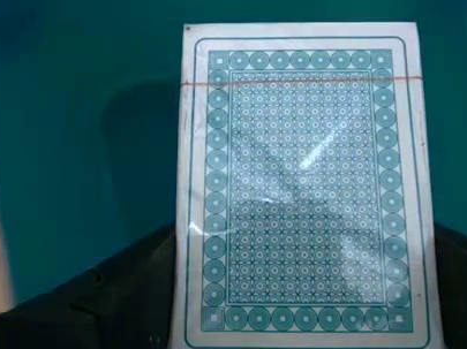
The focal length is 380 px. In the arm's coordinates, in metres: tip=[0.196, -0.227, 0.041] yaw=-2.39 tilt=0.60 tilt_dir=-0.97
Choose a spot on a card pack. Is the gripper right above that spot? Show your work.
Card pack: pixel (301, 181)
Spot straight below the gripper: (297, 234)
Error right in the picture ≈ -0.001 m
Error up in the picture ≈ 0.012 m
Picture right, in the arm's axes = (cos(yaw), sin(yaw)) = (cos(-2.39), sin(-2.39)) = (-0.731, -0.683)
Picture up, in the arm's axes = (-sin(yaw), cos(yaw)) = (0.683, -0.731)
Move = error right × picture right + error up × picture up = -0.001 × (-0.731, -0.683) + 0.012 × (0.683, -0.731) = (0.009, -0.008) m
Goal = tip + move = (0.196, -0.227) + (0.009, -0.008) = (0.205, -0.235) m
Length of the move = √(0.009² + (-0.008)²) = 0.012 m
Lined up (within 0.02 m)? 0.012 < 0.02, so yes
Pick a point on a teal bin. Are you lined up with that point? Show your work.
Teal bin: pixel (63, 135)
Spot straight below the gripper: (297, 234)
Error right in the picture ≈ -0.085 m
Error up in the picture ≈ 0.040 m
Picture right, in the arm's axes = (cos(yaw), sin(yaw)) = (cos(-2.39), sin(-2.39)) = (-0.731, -0.683)
Picture up, in the arm's axes = (-sin(yaw), cos(yaw)) = (0.683, -0.731)
Move = error right × picture right + error up × picture up = -0.085 × (-0.731, -0.683) + 0.040 × (0.683, -0.731) = (0.089, 0.029) m
Goal = tip + move = (0.196, -0.227) + (0.089, 0.029) = (0.285, -0.198) m
Length of the move = √(0.089² + 0.029²) = 0.094 m
Lined up (within 0.02 m)? 0.094 ≥ 0.02, so no
